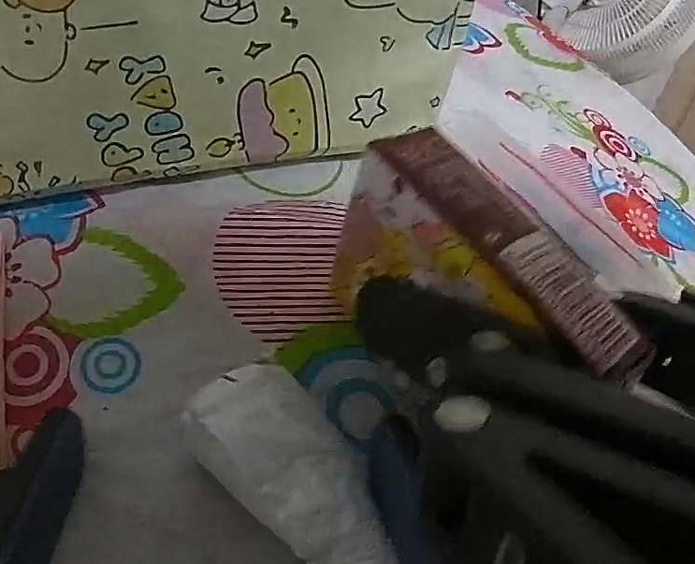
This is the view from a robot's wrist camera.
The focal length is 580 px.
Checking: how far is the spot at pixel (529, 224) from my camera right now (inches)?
4.5 in
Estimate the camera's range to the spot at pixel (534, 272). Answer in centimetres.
10.7 cm
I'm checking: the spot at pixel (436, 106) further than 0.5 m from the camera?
no
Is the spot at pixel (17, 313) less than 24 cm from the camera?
yes
